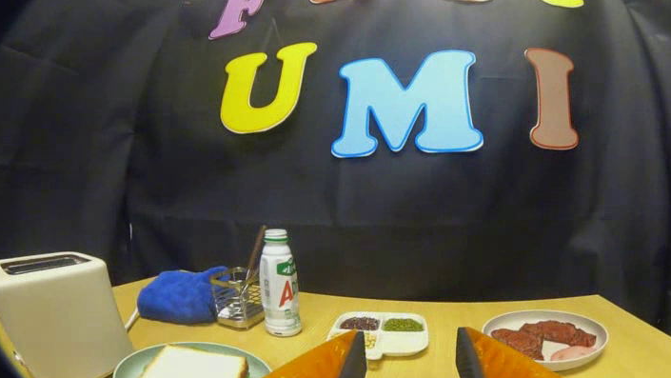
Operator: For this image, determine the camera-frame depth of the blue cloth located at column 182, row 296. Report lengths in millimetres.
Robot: 491
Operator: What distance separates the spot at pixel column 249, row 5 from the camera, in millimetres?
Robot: 953
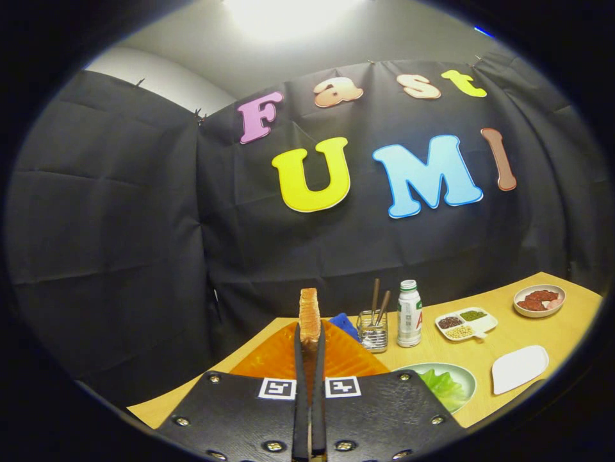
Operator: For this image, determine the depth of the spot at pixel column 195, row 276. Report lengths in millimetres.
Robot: 832
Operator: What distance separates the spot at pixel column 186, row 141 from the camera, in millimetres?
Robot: 910
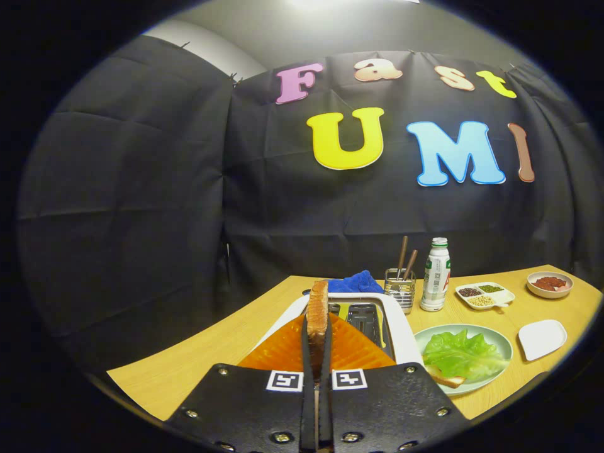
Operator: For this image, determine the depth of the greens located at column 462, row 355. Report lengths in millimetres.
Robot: 177
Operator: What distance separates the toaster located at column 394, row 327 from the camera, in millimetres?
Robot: 138
